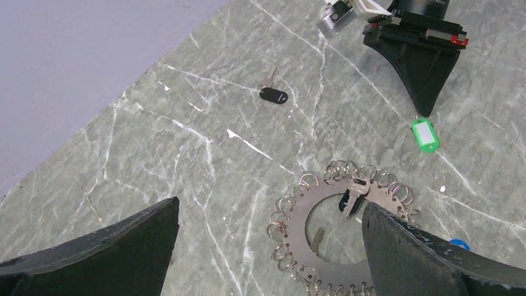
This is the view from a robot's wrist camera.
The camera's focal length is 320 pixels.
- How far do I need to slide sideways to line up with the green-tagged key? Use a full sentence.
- With respect to the gripper tips, the lateral displacement of the green-tagged key is 178 millimeters to the right.
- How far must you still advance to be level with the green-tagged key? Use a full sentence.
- The remaining forward travel before the fingers are even with the green-tagged key is 198 millimeters.
